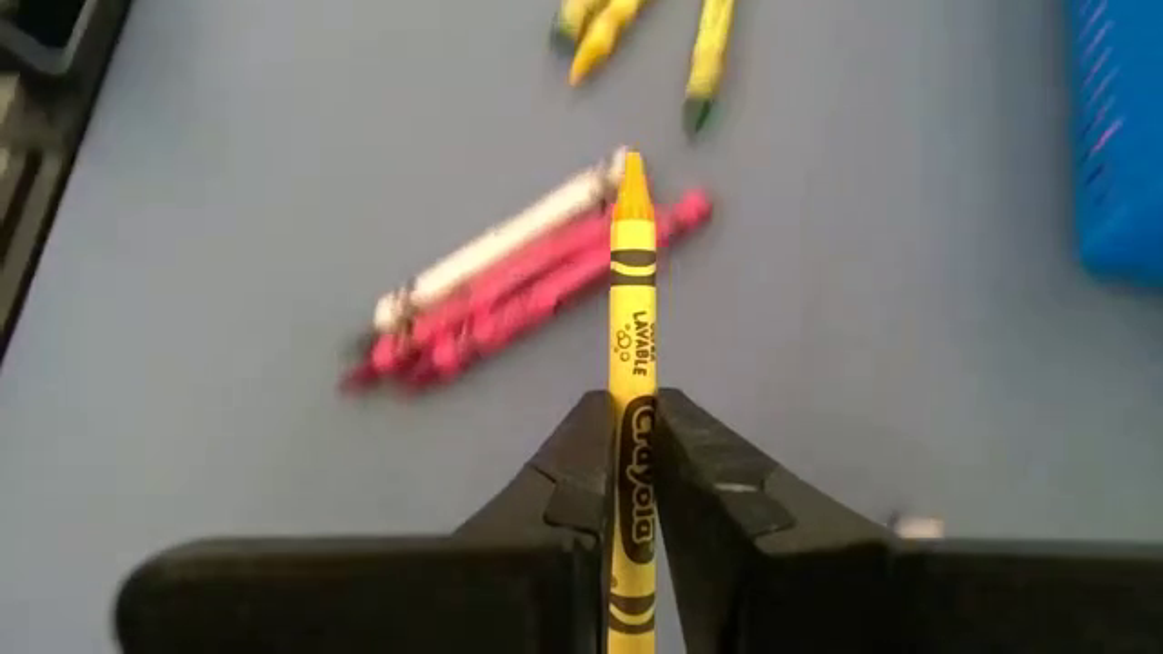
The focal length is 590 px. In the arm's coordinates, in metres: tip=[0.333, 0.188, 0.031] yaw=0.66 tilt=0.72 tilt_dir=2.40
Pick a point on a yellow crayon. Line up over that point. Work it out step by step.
Yellow crayon: at (629, 311)
Spot straight below the gripper: (642, 449)
Error right in the image: about 0.001 m
Error up in the image: about 0.017 m
Image right, in the arm's axes = (cos(yaw), sin(yaw)) = (cos(0.66), sin(0.66)) = (0.790, 0.613)
Image up, in the arm's axes = (-sin(yaw), cos(yaw)) = (-0.613, 0.790)
Move = error right * image right + error up * image up = 0.001 * (0.790, 0.613) + 0.017 * (-0.613, 0.790) = (-0.010, 0.014) m
Goal = tip + move = (0.333, 0.188) + (-0.010, 0.014) = (0.323, 0.202) m
Length of the move = sqrt((-0.010)^2 + 0.014^2) = 0.017 m
Lined up already (within 0.02 m)? 0.017 < 0.02, so yes
